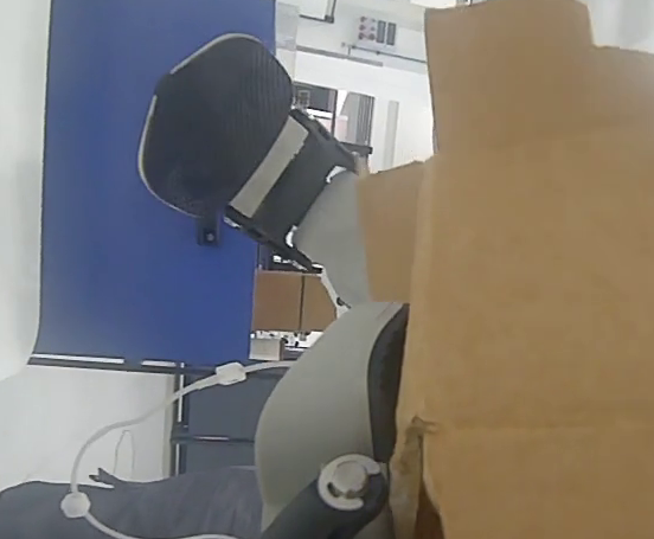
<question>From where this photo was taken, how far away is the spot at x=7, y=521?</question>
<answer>31.1 inches.</answer>
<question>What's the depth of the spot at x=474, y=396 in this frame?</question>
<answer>3.2 inches.</answer>
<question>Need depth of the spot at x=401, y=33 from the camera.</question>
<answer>234.3 inches.</answer>
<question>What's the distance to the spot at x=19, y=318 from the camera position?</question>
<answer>20.7 inches.</answer>
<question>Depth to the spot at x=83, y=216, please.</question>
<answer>23.9 inches.</answer>
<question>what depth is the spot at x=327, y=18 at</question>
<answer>233.4 inches.</answer>
